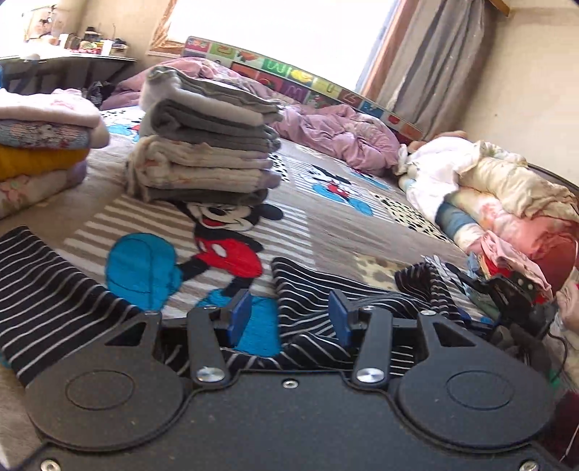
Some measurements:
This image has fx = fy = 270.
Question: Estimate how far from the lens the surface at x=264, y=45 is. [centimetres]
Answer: Approx. 144.9 cm

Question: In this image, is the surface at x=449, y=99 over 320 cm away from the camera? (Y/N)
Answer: N

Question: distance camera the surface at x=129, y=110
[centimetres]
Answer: Approx. 81.9 cm

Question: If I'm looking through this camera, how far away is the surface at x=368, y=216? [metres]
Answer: Approx. 0.704 m

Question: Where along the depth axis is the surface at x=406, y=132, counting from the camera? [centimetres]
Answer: Approx. 171.5 cm

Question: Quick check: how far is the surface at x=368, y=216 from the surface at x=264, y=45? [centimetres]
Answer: Approx. 145.3 cm

